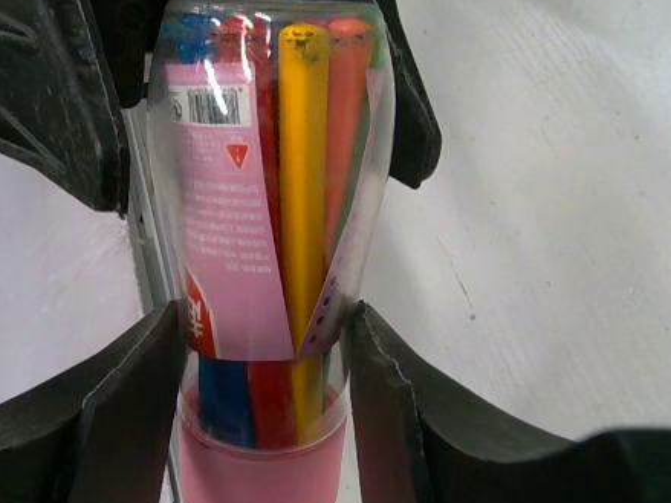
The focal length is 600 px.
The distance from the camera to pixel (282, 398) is 0.124 meters.
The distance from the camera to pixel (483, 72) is 0.295 meters.
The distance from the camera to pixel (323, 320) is 0.120 meters.
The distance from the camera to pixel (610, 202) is 0.249 meters.
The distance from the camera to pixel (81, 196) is 0.106 meters.
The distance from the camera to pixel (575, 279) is 0.250 meters.
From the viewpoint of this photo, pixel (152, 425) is 0.110 meters away.
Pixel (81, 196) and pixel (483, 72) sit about 0.235 meters from each other.
